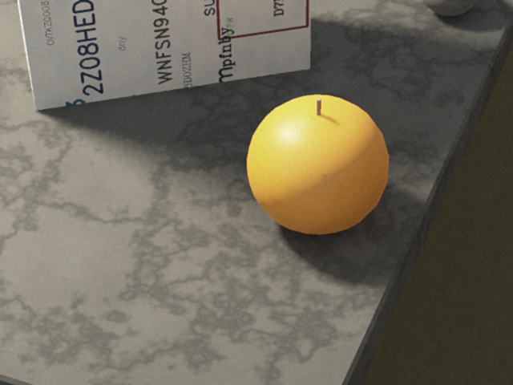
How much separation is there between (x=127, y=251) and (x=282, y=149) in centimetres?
10.2

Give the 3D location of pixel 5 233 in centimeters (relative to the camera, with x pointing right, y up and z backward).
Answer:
(-13.5, -2.2, -78.2)

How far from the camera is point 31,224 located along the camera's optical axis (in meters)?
0.787

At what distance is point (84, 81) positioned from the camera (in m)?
0.851

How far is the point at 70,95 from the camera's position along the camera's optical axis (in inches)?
33.66

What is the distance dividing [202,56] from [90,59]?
66 mm

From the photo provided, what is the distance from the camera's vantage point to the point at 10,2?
94.0 cm

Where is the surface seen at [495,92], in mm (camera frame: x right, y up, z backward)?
(328, 137, -2004)

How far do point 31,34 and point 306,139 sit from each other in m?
0.185

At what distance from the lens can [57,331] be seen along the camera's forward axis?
729 mm

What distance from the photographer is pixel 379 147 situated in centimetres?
74.8

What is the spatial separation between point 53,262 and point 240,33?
18.4 centimetres

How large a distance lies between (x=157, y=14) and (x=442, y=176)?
18.5 centimetres

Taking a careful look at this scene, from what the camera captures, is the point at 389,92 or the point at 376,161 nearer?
the point at 376,161

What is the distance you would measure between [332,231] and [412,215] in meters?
0.055

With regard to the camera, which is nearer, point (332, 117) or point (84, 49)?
point (332, 117)

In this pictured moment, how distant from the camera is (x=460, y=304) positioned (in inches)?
67.49

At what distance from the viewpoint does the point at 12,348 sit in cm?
72.2

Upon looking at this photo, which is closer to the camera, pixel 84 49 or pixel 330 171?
pixel 330 171

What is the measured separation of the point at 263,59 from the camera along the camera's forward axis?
34.22 inches

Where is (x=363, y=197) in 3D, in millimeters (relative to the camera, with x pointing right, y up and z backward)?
(54, -3, -743)
